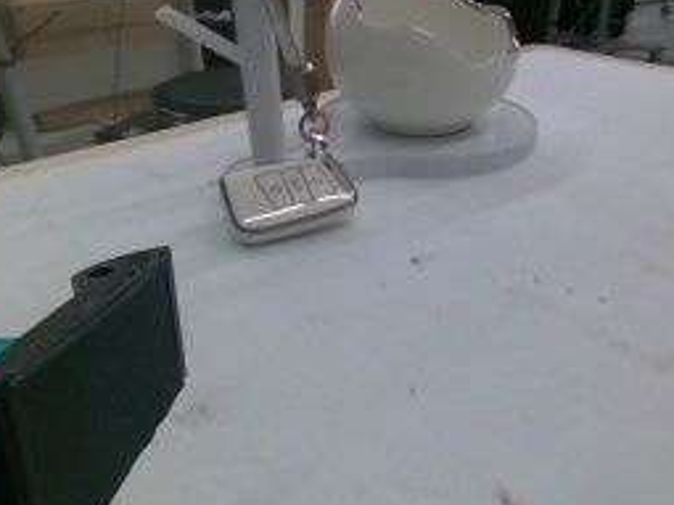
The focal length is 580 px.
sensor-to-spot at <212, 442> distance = 19.4 cm
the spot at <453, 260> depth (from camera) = 28.3 cm
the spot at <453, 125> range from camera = 38.5 cm
